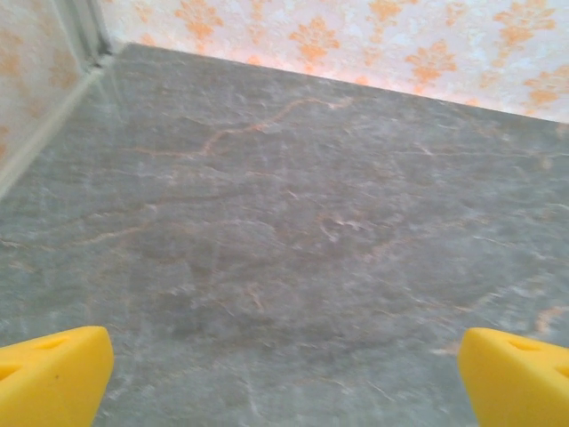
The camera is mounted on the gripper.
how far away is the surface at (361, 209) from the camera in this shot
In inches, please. 12.6 inches
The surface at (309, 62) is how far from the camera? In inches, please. 17.3 inches
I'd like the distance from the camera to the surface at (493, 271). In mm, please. 296 millimetres
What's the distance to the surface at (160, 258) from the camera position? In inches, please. 10.7 inches
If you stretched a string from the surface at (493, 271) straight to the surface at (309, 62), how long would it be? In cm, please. 31.5 centimetres
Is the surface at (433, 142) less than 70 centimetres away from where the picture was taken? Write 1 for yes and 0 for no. 1
